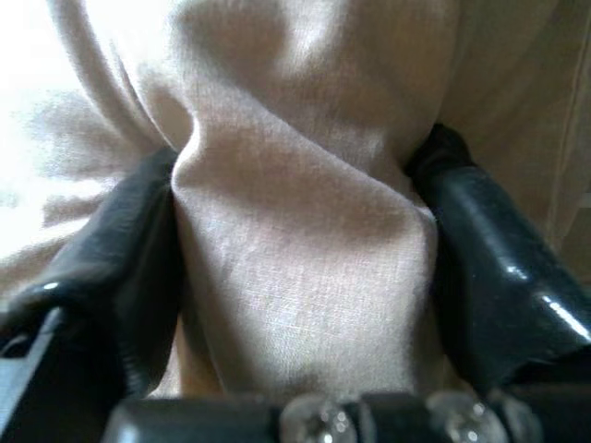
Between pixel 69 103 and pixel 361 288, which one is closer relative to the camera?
pixel 361 288

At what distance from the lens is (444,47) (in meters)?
0.066

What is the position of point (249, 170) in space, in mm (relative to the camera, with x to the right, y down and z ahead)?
(-8, -8, 63)

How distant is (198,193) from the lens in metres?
0.065

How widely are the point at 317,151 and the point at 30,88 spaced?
73mm

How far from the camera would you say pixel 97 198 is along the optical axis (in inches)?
3.48

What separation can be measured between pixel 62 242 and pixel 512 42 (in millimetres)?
115

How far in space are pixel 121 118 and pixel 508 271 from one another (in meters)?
0.082

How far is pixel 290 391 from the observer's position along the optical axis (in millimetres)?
63

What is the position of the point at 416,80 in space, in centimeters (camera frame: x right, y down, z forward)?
(2.3, -2.6, 6.8)

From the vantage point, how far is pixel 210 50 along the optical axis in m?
0.061

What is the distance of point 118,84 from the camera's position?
78 millimetres

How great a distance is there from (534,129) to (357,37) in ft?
0.187

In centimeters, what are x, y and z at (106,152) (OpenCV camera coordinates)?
(-4.5, -1.5, 8.6)

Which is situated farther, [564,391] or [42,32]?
[42,32]

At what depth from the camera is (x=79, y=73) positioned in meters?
0.081

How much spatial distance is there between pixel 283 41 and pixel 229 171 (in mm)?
24

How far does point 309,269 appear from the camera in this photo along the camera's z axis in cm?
6.4

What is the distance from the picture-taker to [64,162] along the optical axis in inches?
3.46

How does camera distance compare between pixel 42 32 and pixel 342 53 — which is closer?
pixel 342 53
